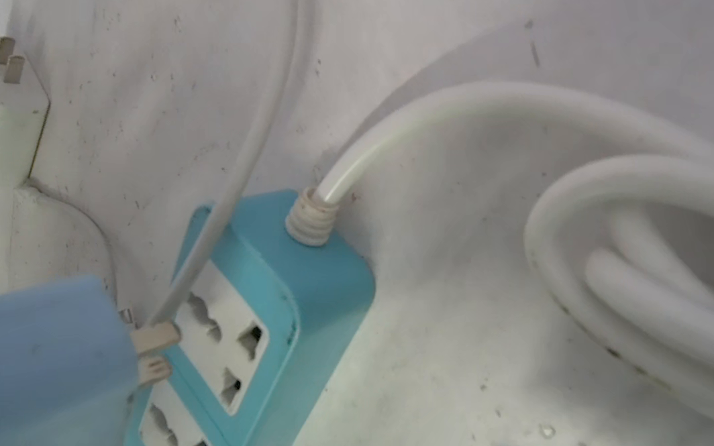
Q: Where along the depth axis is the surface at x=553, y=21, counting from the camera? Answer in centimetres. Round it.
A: 10
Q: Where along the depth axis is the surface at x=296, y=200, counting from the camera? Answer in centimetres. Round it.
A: 13
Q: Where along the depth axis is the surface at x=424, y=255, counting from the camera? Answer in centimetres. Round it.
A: 12
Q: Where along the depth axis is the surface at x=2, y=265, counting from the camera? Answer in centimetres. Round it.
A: 33
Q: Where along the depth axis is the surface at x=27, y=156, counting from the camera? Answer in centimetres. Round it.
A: 27
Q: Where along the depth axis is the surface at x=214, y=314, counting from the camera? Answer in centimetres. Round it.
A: 13
